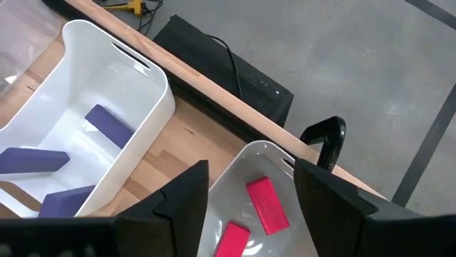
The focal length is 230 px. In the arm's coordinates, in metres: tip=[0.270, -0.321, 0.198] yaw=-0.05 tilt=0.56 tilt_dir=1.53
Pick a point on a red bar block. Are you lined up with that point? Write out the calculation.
Red bar block: pixel (260, 188)
Where the gripper would land: (241, 174)
Offset right in the picture ≈ 0.022 m
Offset up in the picture ≈ -0.017 m
Picture right, in the arm's axes = (cos(yaw), sin(yaw)) = (cos(-0.05), sin(-0.05)) = (0.999, -0.050)
Picture up, in the arm's axes = (-sin(yaw), cos(yaw)) = (0.050, 0.999)
Move = offset right × picture right + offset up × picture up = 0.022 × (0.999, -0.050) + (-0.017) × (0.050, 0.999) = (0.021, -0.018) m
Goal = tip + move = (0.270, -0.321) + (0.021, -0.018) = (0.291, -0.339) m
Distance to move = √(0.021² + (-0.018)²) = 0.028 m
Lined up (within 0.02 m)? 0.028 ≥ 0.02, so no
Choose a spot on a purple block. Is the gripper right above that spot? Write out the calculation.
Purple block: pixel (111, 127)
Where the gripper would land: (241, 174)
Offset right in the picture ≈ -0.168 m
Offset up in the picture ≈ 0.058 m
Picture right, in the arm's axes = (cos(yaw), sin(yaw)) = (cos(-0.05), sin(-0.05)) = (0.999, -0.050)
Picture up, in the arm's axes = (-sin(yaw), cos(yaw)) = (0.050, 0.999)
Move = offset right × picture right + offset up × picture up = -0.168 × (0.999, -0.050) + 0.058 × (0.050, 0.999) = (-0.165, 0.066) m
Goal = tip + move = (0.270, -0.321) + (-0.165, 0.066) = (0.105, -0.255) m
Distance to move = √((-0.165)² + 0.066²) = 0.178 m
Lined up (within 0.02 m)? 0.178 ≥ 0.02, so no
